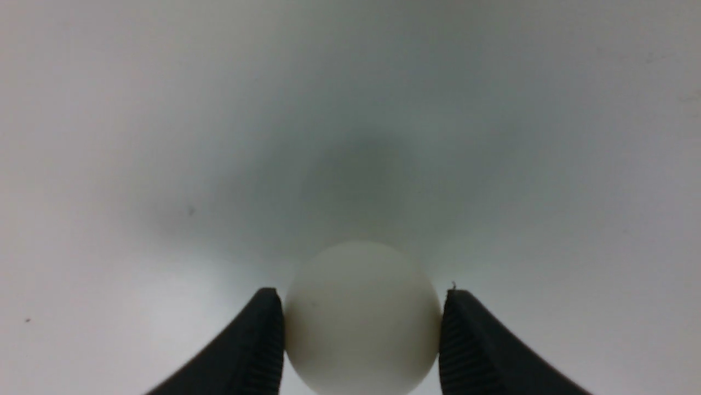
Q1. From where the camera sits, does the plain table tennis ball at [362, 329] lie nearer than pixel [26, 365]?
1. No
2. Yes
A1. 2. Yes

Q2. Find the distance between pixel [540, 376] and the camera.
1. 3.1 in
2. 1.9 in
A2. 1. 3.1 in

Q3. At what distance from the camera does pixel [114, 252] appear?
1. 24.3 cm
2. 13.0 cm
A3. 2. 13.0 cm

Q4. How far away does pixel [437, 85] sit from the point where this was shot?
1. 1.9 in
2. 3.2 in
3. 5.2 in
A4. 3. 5.2 in

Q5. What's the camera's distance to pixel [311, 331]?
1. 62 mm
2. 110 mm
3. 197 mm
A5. 2. 110 mm

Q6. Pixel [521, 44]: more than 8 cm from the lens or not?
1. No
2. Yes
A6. 2. Yes

